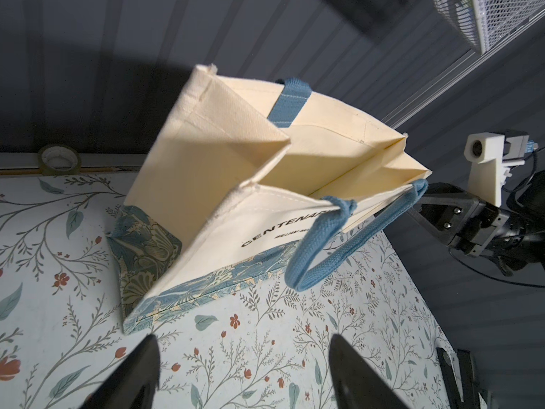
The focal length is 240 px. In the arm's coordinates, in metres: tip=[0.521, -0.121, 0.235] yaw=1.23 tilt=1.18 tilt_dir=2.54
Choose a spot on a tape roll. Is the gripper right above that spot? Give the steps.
Tape roll: pixel (59, 159)
Going straight down, the gripper lands at: (126, 378)
Gap right in the picture ≈ -0.139 m
Gap up in the picture ≈ 0.211 m
Picture right, in the arm's axes = (cos(yaw), sin(yaw)) = (cos(1.23), sin(1.23)) = (0.334, 0.942)
Picture up, in the arm's axes = (-sin(yaw), cos(yaw)) = (-0.942, 0.334)
Move = gap right × picture right + gap up × picture up = -0.139 × (0.334, 0.942) + 0.211 × (-0.942, 0.334) = (-0.245, -0.060) m
Target = tip + move = (0.521, -0.121) + (-0.245, -0.060) = (0.276, -0.181) m
Length of the move = √((-0.245)² + (-0.060)²) = 0.252 m
Lined up (within 0.02 m)? 0.252 ≥ 0.02, so no
